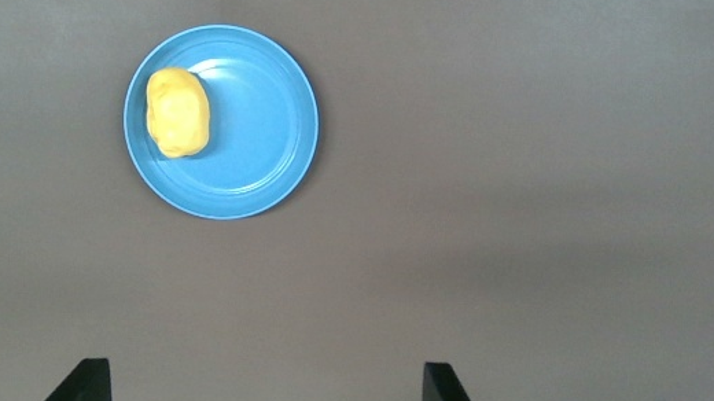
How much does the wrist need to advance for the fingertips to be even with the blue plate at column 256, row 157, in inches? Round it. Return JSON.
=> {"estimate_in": 16}
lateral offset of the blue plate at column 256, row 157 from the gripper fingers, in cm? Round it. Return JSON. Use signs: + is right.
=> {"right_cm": -4}
